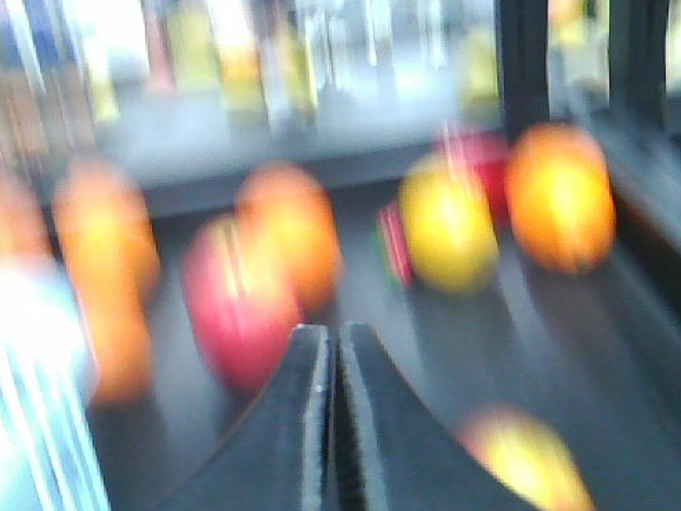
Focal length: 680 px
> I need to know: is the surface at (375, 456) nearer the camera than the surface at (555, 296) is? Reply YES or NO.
YES
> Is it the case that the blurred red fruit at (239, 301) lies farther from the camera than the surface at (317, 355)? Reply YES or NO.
YES
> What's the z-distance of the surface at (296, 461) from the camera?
Roughly 0.077 m
